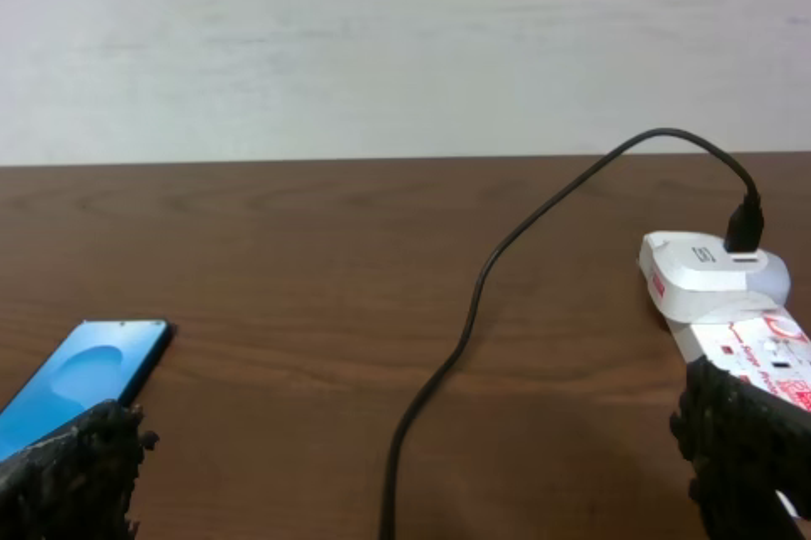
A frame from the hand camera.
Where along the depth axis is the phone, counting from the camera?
34.5 centimeters.
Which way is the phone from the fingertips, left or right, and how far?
Left by 18.5 centimeters.
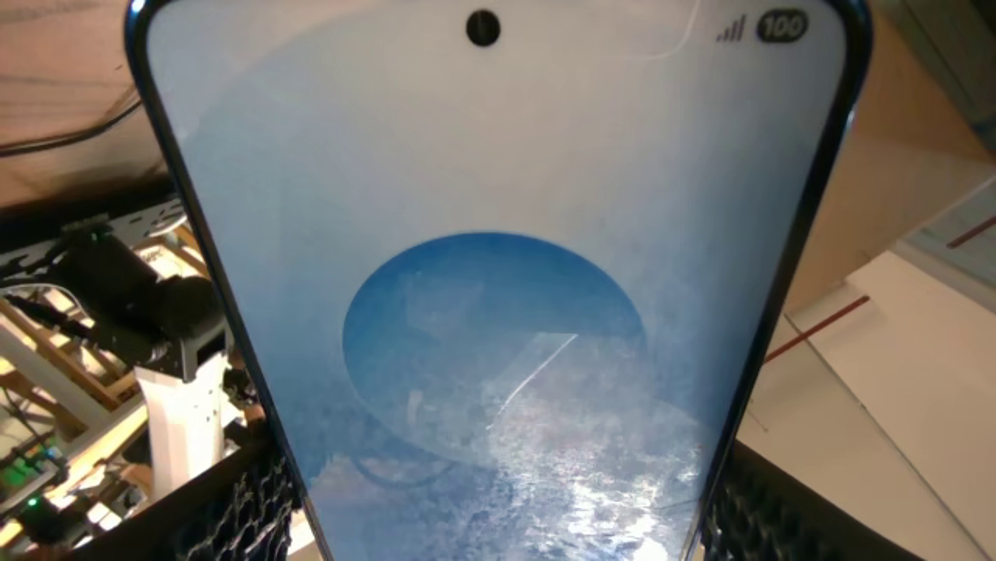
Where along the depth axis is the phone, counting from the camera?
6.6 centimeters.
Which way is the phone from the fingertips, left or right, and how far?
Right by 0.1 centimeters.
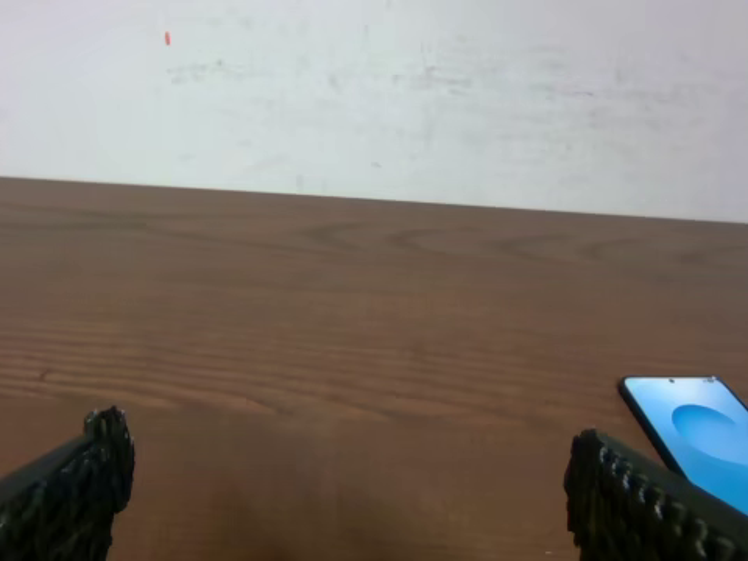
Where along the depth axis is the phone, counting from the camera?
30.9 centimeters.
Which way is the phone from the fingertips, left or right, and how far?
Right by 22.5 centimeters.
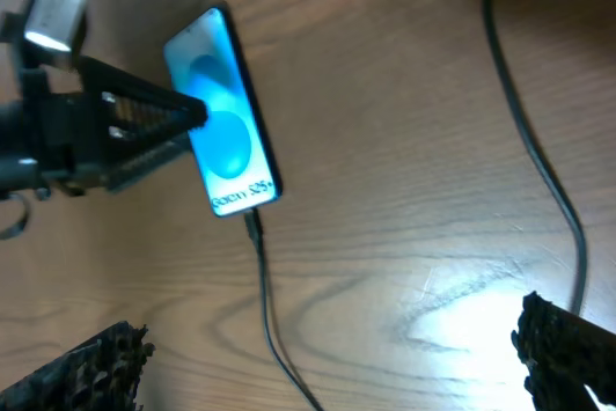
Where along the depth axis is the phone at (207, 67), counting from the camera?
29.9 centimeters.
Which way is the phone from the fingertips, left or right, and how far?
Left by 8.8 centimeters.
